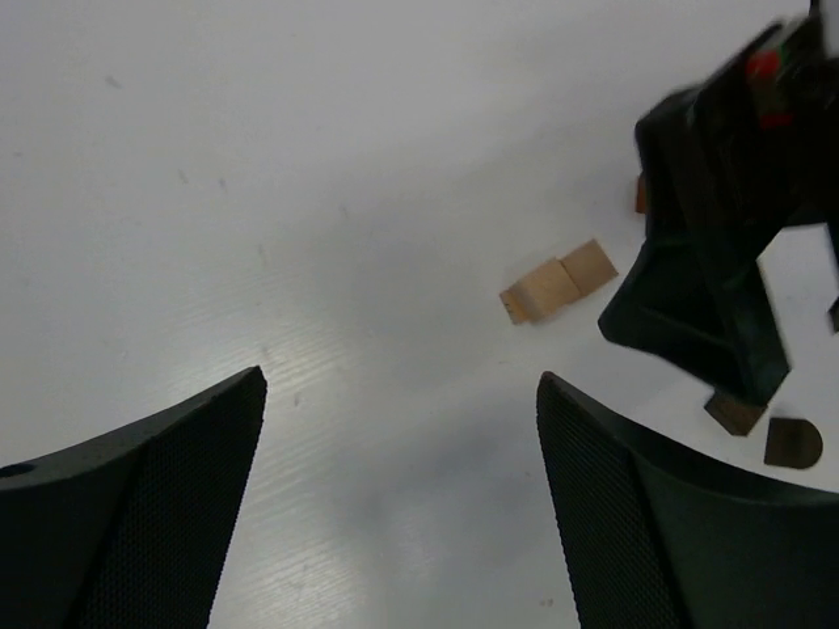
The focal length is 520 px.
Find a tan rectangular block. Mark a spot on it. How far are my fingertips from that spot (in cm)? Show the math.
Where the fingertips would meet: pixel (397, 378), depth: about 14.9 cm
Tan rectangular block: pixel (590, 267), depth: about 33.2 cm
Forward = object depth - fingertip depth = 33.2 - 14.9 = 18.3 cm
Right of the fingertips: about 11.8 cm
Down from the fingertips: about -5.0 cm
Total distance = sqrt(forward^2 + right^2 + down^2) = sqrt(18.3^2 + 11.8^2 + (-5.0)^2) = 22.3 cm
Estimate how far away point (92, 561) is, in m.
0.07
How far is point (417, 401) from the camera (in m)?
0.35
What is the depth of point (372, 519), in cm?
33.4
